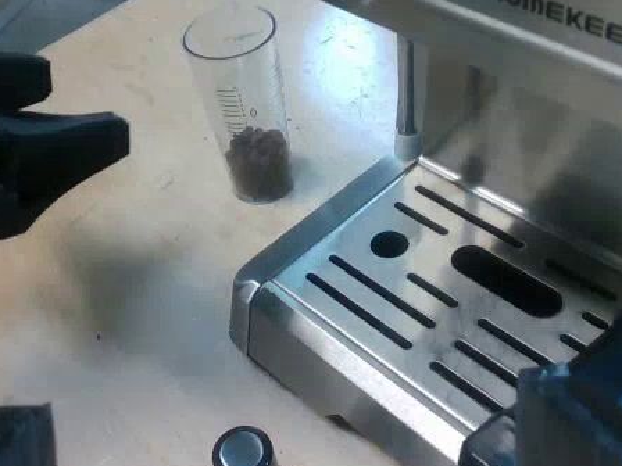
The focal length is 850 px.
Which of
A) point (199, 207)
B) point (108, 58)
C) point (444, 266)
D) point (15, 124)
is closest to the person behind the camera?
point (15, 124)

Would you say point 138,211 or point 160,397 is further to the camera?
point 138,211

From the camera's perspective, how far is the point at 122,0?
7.493 ft

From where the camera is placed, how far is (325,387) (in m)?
0.396

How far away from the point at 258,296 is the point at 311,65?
270 mm

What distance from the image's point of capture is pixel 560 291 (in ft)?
1.280

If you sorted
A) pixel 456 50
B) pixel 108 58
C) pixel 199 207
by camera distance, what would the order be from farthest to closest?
pixel 108 58, pixel 199 207, pixel 456 50

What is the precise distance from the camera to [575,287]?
390 mm

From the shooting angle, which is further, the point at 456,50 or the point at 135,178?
the point at 135,178

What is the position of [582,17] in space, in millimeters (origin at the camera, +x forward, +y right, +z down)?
(191, 59, -47)

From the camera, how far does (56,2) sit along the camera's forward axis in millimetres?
2318

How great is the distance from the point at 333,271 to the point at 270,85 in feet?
0.409

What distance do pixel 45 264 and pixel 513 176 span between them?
287 mm

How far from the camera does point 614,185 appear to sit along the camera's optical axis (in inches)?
14.61

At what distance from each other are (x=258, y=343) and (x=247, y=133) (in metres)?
0.132

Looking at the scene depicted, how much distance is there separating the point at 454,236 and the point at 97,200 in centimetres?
25.3

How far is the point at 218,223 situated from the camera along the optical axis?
52.7 cm

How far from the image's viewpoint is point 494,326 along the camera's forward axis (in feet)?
1.249

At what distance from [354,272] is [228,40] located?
16.9 cm

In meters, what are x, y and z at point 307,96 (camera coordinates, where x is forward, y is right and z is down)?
(0.605, -0.003, -0.097)

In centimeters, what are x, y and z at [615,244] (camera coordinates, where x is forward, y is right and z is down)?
(39.1, 13.7, 0.6)

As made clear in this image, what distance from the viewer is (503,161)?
1.359ft

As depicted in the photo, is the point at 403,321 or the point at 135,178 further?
the point at 135,178
